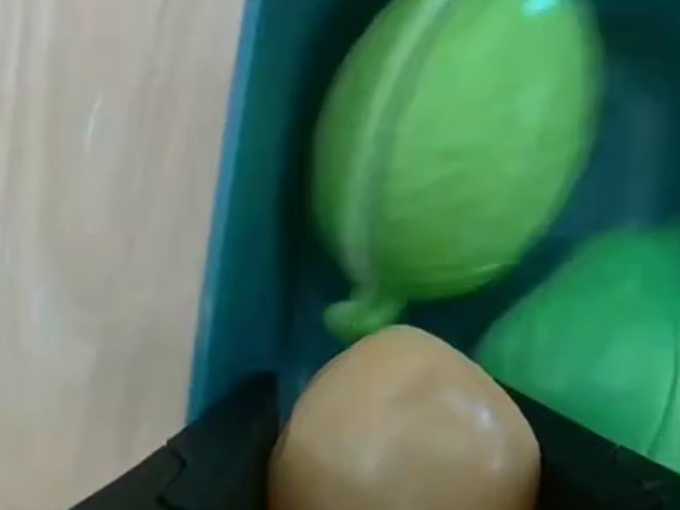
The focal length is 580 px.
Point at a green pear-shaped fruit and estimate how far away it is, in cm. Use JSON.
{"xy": [454, 131], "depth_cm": 10.0}
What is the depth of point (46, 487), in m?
0.14
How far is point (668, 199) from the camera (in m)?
0.14
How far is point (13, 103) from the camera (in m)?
0.14
